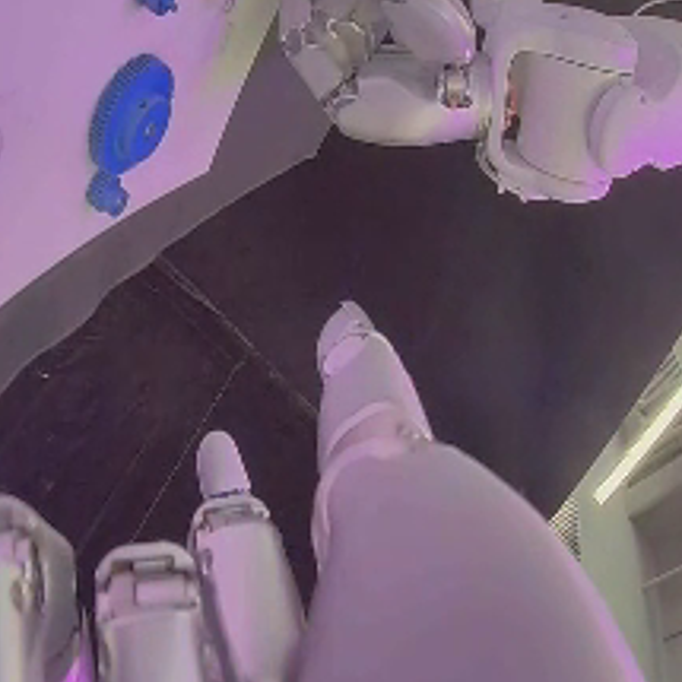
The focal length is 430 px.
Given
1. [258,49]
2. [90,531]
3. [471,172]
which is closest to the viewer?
[258,49]

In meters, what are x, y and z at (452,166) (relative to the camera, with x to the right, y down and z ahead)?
(0.219, -0.292, 0.863)

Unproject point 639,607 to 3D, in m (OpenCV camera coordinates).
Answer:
(1.713, 1.086, 1.863)

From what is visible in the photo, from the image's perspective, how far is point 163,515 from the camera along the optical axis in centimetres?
77.3

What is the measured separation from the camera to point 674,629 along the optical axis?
179.3cm

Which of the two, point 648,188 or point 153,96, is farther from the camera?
point 648,188

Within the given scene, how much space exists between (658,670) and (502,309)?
2.101 metres

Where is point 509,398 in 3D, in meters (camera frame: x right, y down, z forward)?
(0.413, 0.099, 1.018)

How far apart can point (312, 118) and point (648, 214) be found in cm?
76.9

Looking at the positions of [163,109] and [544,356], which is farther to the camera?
[544,356]

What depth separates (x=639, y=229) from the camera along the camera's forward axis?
875 millimetres

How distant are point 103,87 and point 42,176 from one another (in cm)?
4.9

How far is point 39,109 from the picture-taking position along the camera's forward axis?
0.575ft

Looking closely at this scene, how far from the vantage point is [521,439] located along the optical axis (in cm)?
105.3

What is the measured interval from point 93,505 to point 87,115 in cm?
65.3

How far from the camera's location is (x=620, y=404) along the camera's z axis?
1.016m

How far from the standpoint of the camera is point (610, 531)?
2.020 meters

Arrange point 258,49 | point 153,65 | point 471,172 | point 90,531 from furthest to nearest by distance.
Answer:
point 471,172 > point 90,531 > point 258,49 > point 153,65

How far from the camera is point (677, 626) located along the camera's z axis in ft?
5.871

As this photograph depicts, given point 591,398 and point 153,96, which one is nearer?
point 153,96

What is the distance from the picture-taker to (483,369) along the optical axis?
998 mm

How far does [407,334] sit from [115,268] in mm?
713

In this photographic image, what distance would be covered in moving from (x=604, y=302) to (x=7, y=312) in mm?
1088
